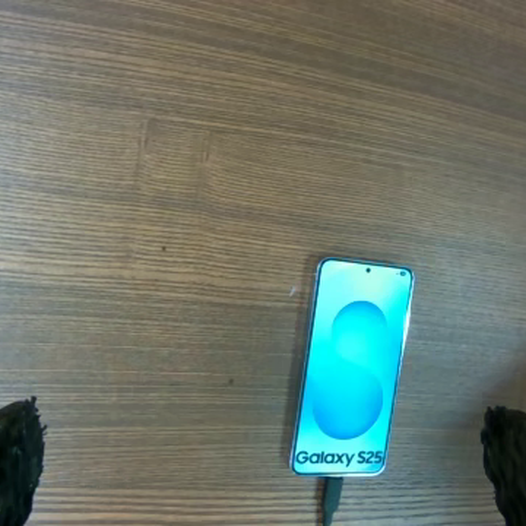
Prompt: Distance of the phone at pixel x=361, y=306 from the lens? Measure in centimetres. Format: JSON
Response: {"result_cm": 31.3}

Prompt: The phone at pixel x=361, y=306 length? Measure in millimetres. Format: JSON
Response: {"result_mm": 145}

